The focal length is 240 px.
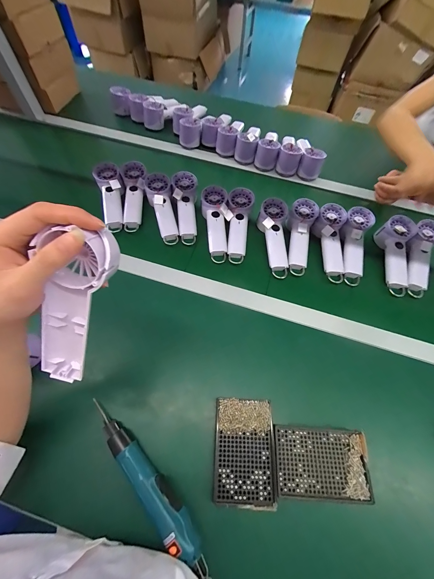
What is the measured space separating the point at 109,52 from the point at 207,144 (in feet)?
5.196

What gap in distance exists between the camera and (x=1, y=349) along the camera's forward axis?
242 mm

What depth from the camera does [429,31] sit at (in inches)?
64.05

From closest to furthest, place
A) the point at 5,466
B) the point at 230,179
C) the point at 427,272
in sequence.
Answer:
the point at 5,466 → the point at 427,272 → the point at 230,179

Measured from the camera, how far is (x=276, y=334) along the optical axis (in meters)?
0.503

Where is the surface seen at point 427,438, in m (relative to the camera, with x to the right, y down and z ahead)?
(0.364, 0.257, 0.414)

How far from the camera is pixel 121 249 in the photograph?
56.1cm

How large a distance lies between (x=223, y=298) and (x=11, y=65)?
4.881 feet

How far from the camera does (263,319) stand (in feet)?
1.645

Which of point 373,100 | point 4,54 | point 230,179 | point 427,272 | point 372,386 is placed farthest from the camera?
point 373,100

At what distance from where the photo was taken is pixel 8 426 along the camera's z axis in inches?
12.01

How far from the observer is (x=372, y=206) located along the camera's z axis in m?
0.742

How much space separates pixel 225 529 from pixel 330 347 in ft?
1.754

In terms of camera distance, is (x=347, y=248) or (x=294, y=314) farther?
(x=347, y=248)

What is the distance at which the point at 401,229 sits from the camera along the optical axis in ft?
1.842

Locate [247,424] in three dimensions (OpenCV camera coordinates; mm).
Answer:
(48, 212, 376)

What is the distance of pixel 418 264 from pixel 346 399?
0.346 m

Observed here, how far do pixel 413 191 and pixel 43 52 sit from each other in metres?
0.965

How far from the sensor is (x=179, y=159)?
76.9 centimetres

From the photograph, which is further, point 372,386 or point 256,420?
point 372,386

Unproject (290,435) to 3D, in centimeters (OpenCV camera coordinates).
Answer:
(11.5, 23.0, 37.7)

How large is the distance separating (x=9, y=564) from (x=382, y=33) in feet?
9.516

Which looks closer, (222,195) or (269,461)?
(269,461)
